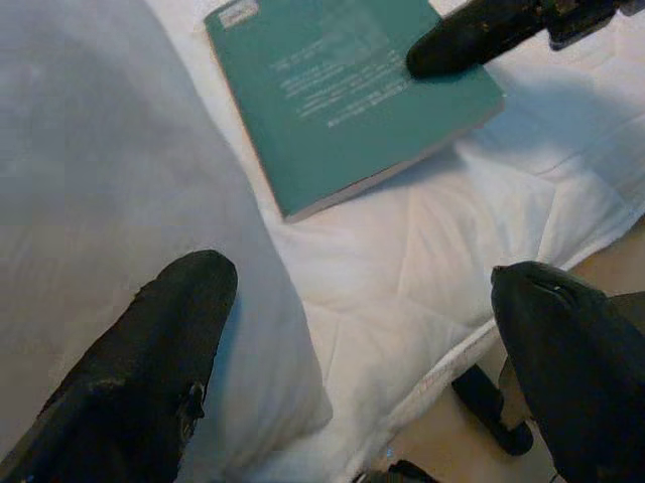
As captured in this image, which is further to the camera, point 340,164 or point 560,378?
point 340,164

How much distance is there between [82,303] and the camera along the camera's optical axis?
94 millimetres

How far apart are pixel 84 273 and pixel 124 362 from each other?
4.6 centimetres

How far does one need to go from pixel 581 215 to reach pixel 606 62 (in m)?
0.13

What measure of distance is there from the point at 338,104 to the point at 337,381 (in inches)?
6.83

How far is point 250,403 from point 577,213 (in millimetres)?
293

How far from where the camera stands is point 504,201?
28.8 centimetres

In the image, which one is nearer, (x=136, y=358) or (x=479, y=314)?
(x=136, y=358)

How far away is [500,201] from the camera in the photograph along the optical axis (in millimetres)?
287

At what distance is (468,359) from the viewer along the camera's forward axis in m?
0.29

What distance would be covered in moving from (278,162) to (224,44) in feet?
0.41

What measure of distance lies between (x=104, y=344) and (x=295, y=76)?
0.26 metres

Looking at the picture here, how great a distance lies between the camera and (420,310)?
10.07 inches

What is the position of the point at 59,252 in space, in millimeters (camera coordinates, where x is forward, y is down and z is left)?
(94, 3, 60)

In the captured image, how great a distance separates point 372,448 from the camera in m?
0.24

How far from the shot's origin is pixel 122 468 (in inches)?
2.37

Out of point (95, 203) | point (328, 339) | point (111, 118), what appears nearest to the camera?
point (95, 203)

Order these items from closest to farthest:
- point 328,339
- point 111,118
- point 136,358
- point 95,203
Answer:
point 136,358, point 95,203, point 111,118, point 328,339

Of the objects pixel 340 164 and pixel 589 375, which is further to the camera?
pixel 340 164

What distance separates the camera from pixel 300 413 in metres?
0.18

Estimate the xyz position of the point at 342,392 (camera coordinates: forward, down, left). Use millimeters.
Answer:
(227, 84, -9)

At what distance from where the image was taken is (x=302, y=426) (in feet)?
0.65

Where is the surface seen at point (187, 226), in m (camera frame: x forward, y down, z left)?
(0.126, -0.004, 0.042)
